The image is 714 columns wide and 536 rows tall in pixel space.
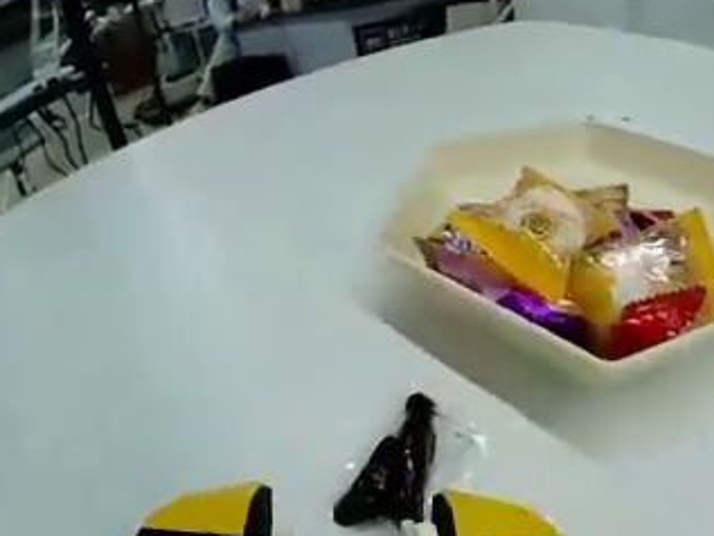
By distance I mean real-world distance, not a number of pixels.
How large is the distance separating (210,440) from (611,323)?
6.14 inches

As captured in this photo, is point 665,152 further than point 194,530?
Yes

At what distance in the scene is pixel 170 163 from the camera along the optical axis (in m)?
0.474

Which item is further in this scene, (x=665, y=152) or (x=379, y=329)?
(x=665, y=152)

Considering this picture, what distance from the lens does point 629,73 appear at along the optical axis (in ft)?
1.664

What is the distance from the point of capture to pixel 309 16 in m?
2.129

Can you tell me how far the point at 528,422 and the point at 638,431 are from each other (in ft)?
0.139

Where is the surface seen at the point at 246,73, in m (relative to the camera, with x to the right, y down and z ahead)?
(-0.616, -1.105, 2.481)

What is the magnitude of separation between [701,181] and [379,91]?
0.403 m

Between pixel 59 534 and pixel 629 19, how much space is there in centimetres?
262.4

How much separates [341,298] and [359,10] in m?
2.118

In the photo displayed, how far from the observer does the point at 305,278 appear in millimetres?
254

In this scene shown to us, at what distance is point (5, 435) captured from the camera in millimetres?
184

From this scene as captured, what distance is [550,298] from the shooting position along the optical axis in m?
0.154

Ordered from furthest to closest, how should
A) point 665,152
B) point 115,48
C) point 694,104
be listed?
point 115,48 > point 694,104 > point 665,152

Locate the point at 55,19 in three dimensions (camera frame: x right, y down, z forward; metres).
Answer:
(-0.490, -0.413, 0.586)

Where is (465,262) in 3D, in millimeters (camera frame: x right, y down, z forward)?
(42, -2, 184)

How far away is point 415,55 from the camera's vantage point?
2.324ft

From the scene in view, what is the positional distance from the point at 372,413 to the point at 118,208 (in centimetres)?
33.8

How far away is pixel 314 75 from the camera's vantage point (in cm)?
70.3

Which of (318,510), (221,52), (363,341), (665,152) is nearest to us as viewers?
(318,510)

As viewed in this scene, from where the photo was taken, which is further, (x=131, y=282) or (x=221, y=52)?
(x=221, y=52)

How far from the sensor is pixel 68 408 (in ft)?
0.646
